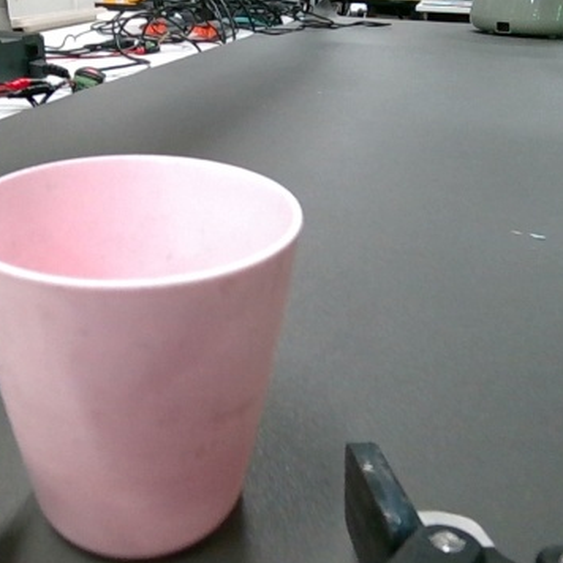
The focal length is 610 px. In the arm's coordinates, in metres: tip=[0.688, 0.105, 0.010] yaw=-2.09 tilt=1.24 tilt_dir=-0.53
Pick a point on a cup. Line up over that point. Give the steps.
Cup: at (130, 345)
Going straight down, the gripper lands at: (171, 505)
Offset right in the picture ≈ -0.004 m
Offset up in the picture ≈ -0.029 m, after correcting for the viewing angle (in raw pixels, the point is above the landing spot)
Picture right, in the arm's axes = (cos(yaw), sin(yaw)) = (cos(-2.09), sin(-2.09)) = (-0.496, -0.868)
Picture up, in the arm's axes = (-sin(yaw), cos(yaw)) = (0.868, -0.496)
Move = offset right × picture right + offset up × picture up = -0.004 × (-0.496, -0.868) + (-0.029) × (0.868, -0.496) = (-0.023, 0.018) m
Goal = tip + move = (0.688, 0.105) + (-0.023, 0.018) = (0.665, 0.123) m
Length of the move = √((-0.023)² + 0.018²) = 0.029 m
Already lined up (within 0.02 m)? 0.029 ≥ 0.02, so no
